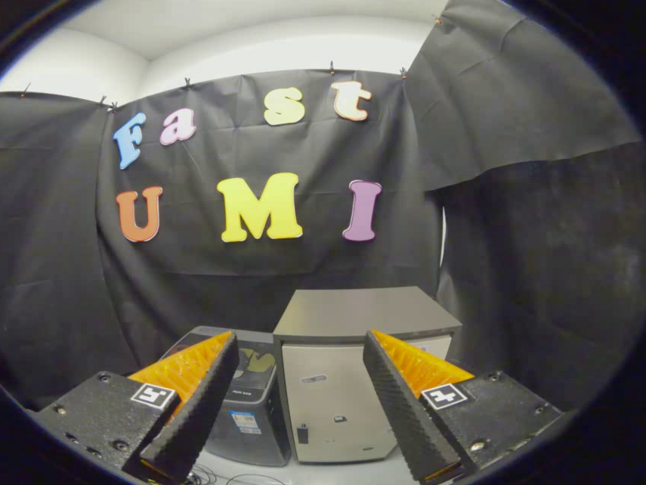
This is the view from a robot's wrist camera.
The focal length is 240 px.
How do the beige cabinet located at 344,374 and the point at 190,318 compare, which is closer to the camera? the beige cabinet located at 344,374
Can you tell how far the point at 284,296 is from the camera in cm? around 105.6cm
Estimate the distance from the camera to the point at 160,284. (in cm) around 102.4cm
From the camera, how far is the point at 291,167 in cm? around 99.3cm
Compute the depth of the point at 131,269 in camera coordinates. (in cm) around 97.8cm
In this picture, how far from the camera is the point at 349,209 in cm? around 102.6cm
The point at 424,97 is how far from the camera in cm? around 85.2cm
